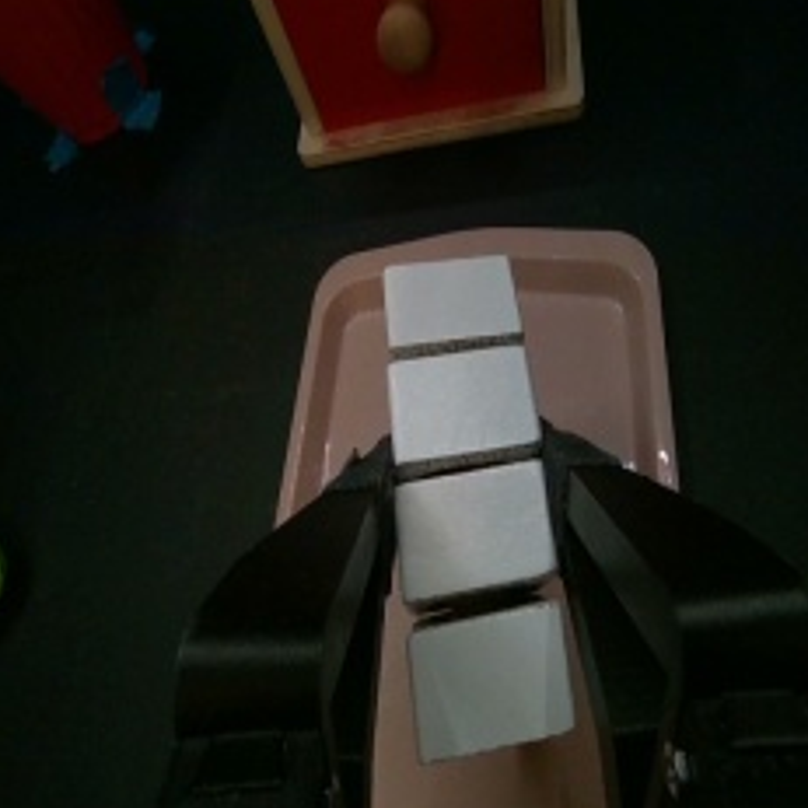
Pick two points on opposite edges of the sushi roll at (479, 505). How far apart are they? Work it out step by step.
Real size ≈ 3.3 cm
Endpoints: (398, 514), (544, 498)
Size in the image = √((544 − 398)² + (514 − 498)²) = 147 px
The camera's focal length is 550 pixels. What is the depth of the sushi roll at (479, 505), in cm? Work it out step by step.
Distance from the camera = focal length × real size / size in the image = 550 × 3.3 / 147 = 12.3 cm
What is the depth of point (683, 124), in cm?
25.6
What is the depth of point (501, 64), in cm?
25.4
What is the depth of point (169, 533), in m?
0.23
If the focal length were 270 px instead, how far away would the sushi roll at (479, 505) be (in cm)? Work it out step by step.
Distance from the camera = focal length × real size / size in the image = 270 × 3.3 / 147 = 6.1 cm
